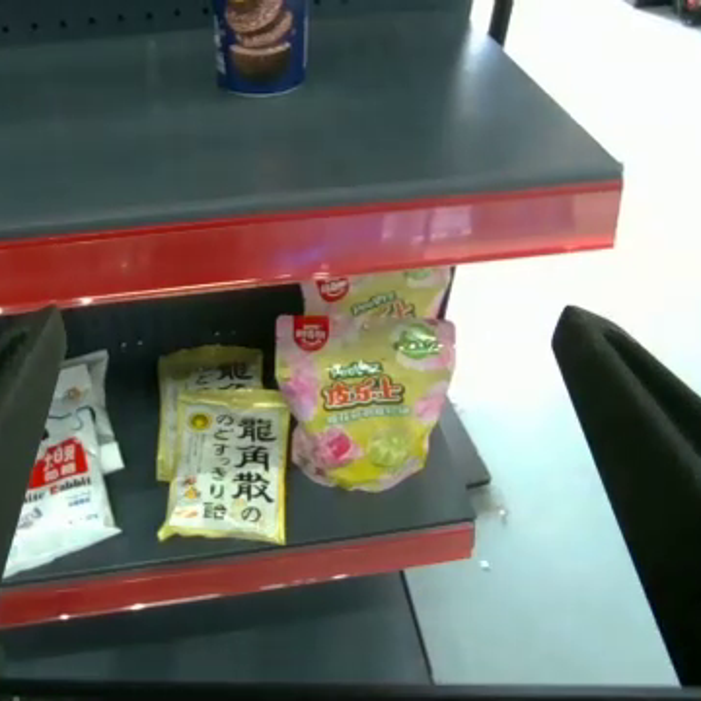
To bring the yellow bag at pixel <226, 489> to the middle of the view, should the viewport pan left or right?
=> left
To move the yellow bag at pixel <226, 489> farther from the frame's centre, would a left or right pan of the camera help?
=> right
